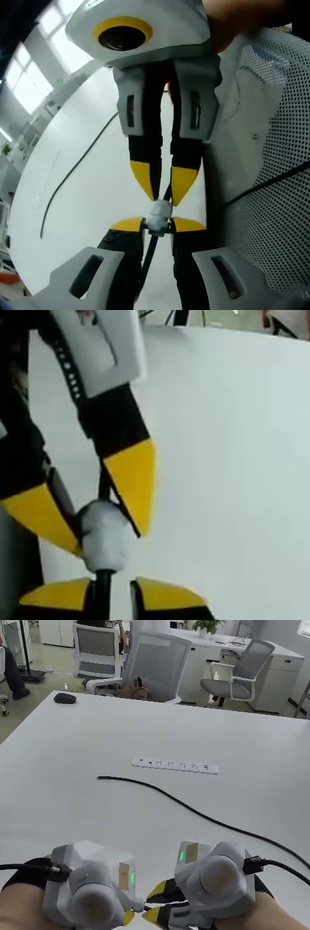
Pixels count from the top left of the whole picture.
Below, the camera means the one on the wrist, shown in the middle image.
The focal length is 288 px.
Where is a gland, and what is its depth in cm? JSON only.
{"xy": [105, 535], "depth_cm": 11.8}
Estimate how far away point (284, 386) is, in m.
0.457
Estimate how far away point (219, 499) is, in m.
0.279
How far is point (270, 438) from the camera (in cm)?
35.2
